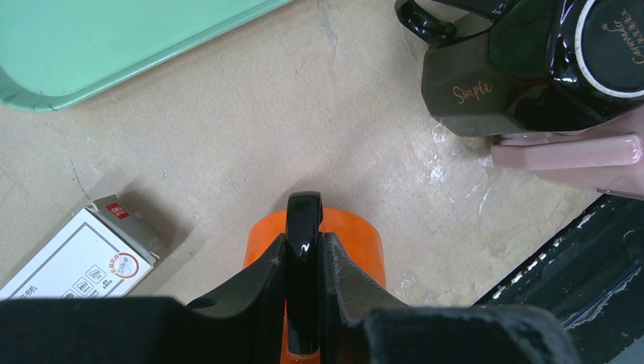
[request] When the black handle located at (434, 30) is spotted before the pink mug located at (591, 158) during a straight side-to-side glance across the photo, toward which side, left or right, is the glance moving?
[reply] right
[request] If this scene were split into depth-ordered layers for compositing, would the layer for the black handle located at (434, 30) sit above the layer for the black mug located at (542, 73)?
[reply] no
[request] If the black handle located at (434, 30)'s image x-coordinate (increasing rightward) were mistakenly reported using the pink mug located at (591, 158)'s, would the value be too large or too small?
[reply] too large
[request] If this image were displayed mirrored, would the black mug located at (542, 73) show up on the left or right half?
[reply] left
